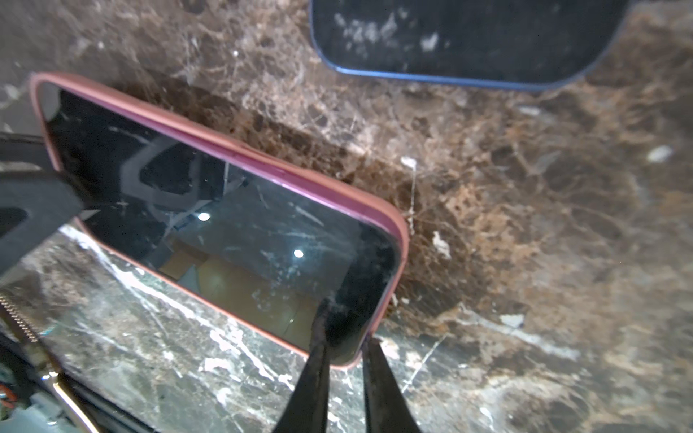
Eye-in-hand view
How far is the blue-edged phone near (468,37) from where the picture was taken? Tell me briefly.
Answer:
Roughly 57 millimeters from the viewpoint.
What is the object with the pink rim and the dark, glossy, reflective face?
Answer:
A phone in a pink case
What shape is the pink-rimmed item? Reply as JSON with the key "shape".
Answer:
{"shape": "rounded rectangle"}
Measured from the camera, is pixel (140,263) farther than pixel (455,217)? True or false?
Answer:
True.
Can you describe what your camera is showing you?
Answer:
I see a phone with a pink rim lying on a brown marbled surface, with part of a blue-edged dark device at the top and dark gripper parts at the left and bottom edges.
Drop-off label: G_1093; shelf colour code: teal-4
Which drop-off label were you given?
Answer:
The drop-off label I was given is G_1093.
